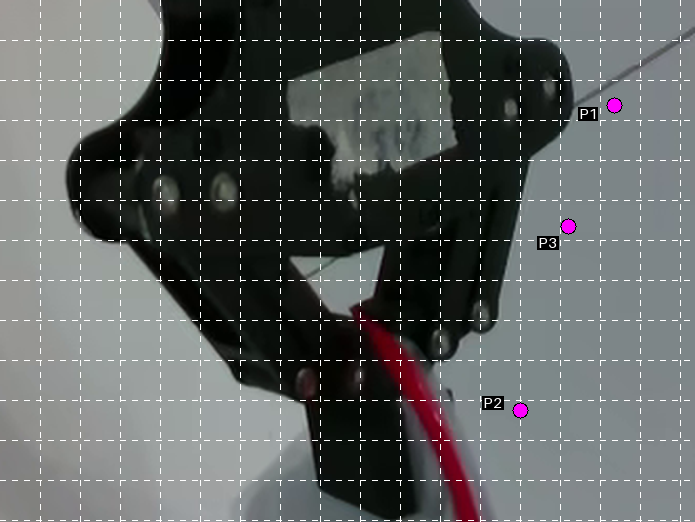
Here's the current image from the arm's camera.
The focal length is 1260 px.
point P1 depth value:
62.0 cm
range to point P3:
59.7 cm
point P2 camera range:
56.3 cm
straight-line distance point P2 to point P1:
16.0 cm
